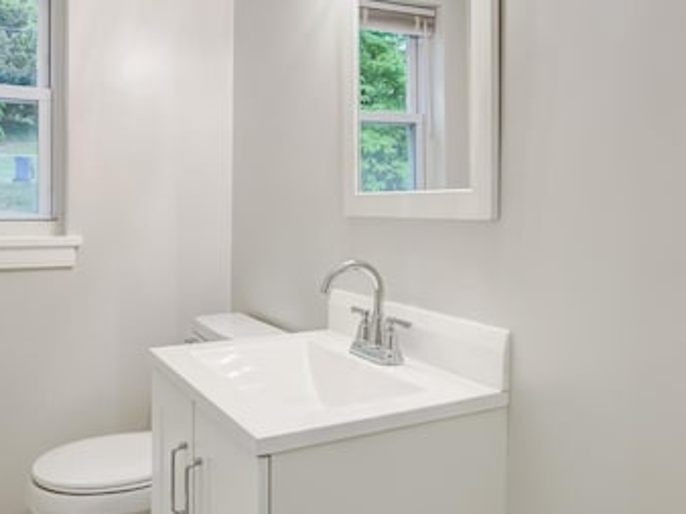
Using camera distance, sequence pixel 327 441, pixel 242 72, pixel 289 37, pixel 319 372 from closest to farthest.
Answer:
1. pixel 327 441
2. pixel 319 372
3. pixel 289 37
4. pixel 242 72

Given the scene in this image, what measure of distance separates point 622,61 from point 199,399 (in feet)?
3.05

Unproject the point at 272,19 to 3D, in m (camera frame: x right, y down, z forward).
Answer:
(-0.24, -0.80, 2.09)

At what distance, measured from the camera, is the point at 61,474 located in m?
1.79

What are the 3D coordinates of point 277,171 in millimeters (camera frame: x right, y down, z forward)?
(-221, -288, 2115)

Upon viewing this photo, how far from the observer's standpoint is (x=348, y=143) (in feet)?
5.48

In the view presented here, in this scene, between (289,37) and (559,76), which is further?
(289,37)

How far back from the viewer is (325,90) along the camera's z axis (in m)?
1.81

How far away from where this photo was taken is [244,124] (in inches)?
92.5

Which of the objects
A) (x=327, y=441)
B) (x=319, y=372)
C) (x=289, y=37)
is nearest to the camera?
(x=327, y=441)

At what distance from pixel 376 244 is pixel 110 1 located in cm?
136

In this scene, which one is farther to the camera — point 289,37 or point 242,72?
point 242,72

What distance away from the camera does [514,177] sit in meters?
1.22

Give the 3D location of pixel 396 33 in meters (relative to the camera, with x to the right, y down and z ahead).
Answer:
(0.13, -0.53, 1.48)

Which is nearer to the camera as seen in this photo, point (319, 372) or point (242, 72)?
point (319, 372)

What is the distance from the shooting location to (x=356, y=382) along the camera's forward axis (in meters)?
1.46

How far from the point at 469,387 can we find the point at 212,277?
4.62ft

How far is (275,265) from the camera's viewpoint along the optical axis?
2.16m

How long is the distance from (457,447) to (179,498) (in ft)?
1.98

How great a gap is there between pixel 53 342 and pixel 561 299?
174 cm

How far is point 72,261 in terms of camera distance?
219 cm

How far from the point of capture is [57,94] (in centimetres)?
218

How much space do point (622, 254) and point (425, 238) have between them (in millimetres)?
511
